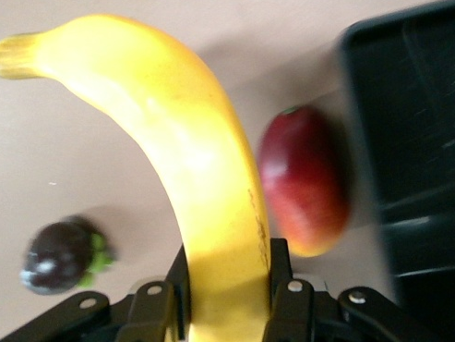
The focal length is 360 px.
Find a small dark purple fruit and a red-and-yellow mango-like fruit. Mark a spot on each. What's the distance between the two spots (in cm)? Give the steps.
Small dark purple fruit: at (59, 255), depth ≈ 30.4 cm
Red-and-yellow mango-like fruit: at (303, 180), depth ≈ 24.3 cm
Offset across the image ≈ 21.4 cm
Depth offset = 30.4 - 24.3 = 6.1 cm
Total distance = √(offset across the image² + depth offset²) = √(21.4² + 6.1²) = 22.3 cm
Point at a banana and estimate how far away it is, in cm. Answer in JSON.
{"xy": [191, 166], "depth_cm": 12.2}
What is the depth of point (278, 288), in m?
0.12
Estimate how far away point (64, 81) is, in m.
0.13
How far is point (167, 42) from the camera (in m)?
0.12
